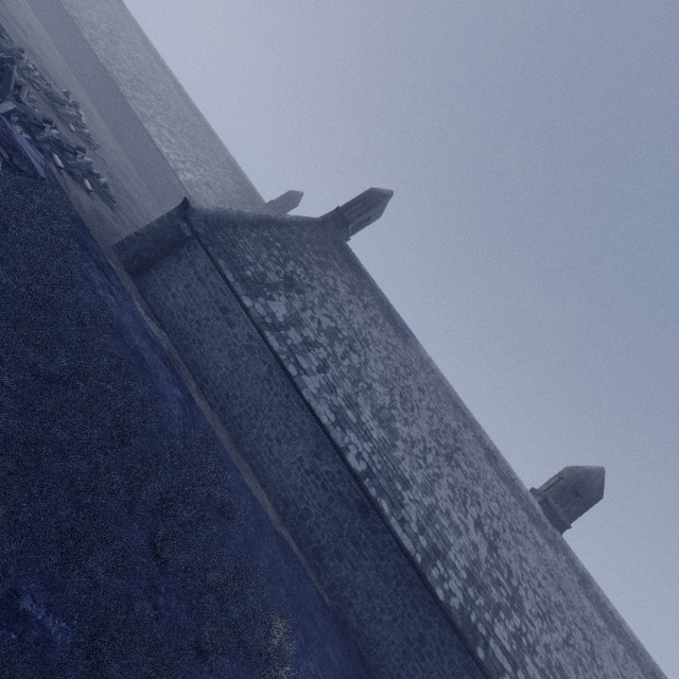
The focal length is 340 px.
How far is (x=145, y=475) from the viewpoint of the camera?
225 inches

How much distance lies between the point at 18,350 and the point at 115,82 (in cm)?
4114

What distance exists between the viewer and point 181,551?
5703 mm

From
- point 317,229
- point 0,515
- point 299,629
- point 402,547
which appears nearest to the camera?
point 0,515

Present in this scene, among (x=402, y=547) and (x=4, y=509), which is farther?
(x=402, y=547)

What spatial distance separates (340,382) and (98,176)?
593 inches

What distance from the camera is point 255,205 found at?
36.2 metres

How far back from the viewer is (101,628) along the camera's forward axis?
3.78 metres

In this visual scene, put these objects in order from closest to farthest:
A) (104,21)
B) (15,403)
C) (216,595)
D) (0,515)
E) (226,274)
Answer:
(0,515), (15,403), (216,595), (226,274), (104,21)

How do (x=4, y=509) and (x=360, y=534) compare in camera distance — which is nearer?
(x=4, y=509)

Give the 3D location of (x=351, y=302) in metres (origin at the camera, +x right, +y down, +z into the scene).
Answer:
(0.60, -1.79, 16.59)

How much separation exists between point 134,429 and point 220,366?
223 inches

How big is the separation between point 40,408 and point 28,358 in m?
0.90

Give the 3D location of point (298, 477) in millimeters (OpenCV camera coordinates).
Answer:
(-1368, 4636, 11367)

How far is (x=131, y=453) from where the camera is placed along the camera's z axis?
19.7 ft

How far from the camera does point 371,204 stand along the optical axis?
63.4 feet

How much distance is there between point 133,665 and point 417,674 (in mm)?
10429

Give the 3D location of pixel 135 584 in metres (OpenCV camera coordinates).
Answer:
(-2.86, 3.43, 4.76)

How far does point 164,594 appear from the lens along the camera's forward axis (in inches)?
201

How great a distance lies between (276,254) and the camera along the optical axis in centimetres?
1504

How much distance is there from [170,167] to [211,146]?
829cm

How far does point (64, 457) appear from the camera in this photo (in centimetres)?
465

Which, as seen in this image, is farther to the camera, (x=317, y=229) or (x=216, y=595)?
(x=317, y=229)
